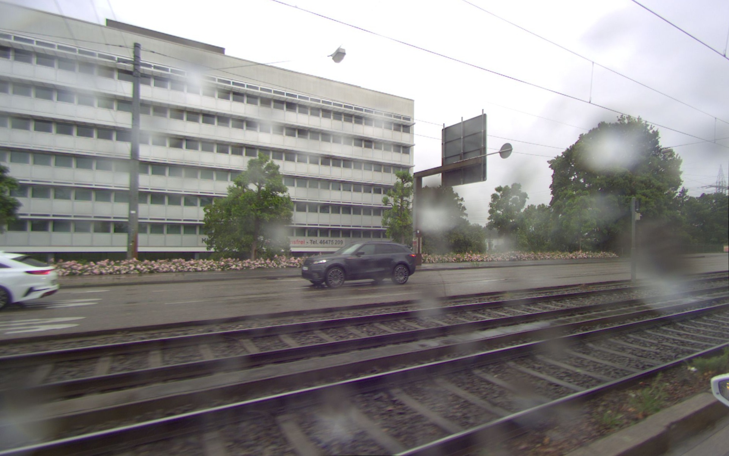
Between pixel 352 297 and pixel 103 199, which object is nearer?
pixel 352 297

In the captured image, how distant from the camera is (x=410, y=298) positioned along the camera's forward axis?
993cm

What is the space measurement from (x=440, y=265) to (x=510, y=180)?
14.0 meters

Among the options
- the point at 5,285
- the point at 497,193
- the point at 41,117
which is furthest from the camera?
the point at 41,117

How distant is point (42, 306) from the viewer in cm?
935

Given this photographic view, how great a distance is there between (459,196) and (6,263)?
144 feet

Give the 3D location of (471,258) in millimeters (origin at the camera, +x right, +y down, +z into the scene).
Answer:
(6914, 1790, 24930)

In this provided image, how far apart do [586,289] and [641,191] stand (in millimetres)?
36361

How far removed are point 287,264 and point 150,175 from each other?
106 feet

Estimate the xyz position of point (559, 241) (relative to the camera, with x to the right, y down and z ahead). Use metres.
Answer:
(28.46, 1.54, 55.37)

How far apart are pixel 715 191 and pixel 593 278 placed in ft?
272

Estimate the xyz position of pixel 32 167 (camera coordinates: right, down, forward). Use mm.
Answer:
(-35397, -6392, 39470)

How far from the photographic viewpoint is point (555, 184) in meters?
48.8

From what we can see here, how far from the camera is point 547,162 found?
48.1m

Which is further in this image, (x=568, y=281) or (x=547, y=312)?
(x=568, y=281)

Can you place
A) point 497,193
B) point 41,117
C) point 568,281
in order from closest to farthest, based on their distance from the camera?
point 568,281
point 497,193
point 41,117

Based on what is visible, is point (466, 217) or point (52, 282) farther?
point (466, 217)

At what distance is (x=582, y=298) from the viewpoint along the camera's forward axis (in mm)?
10915

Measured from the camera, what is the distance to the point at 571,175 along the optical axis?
54907 mm

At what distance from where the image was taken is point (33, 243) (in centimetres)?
3952

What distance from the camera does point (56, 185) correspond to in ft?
132

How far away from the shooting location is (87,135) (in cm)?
4175

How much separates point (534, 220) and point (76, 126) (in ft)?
218
